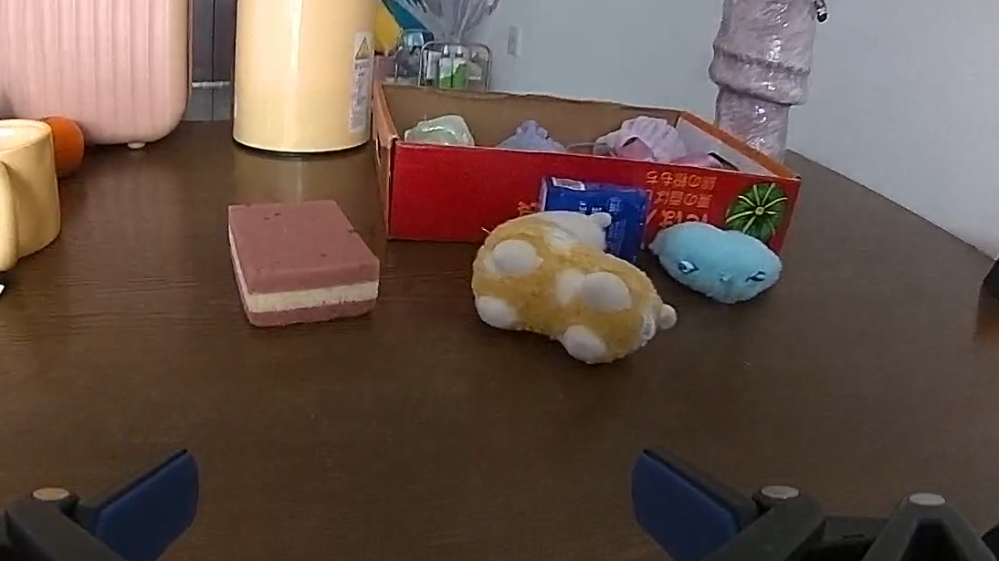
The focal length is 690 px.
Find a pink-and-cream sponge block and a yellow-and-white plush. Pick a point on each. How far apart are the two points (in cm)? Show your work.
Pink-and-cream sponge block: pixel (300, 263), depth ≈ 35.9 cm
Yellow-and-white plush: pixel (567, 296), depth ≈ 33.1 cm
Offset across the image ≈ 13.7 cm
Depth offset = 35.9 - 33.1 = 2.8 cm
Distance = √(offset across the image² + depth offset²) = √(13.7² + 2.8²) = 14.0 cm
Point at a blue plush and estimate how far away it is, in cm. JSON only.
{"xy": [718, 263], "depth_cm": 41.9}
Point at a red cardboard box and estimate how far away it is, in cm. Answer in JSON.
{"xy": [468, 189], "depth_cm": 45.8}
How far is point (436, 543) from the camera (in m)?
0.231
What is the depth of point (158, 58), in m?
0.587
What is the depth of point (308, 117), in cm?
63.1
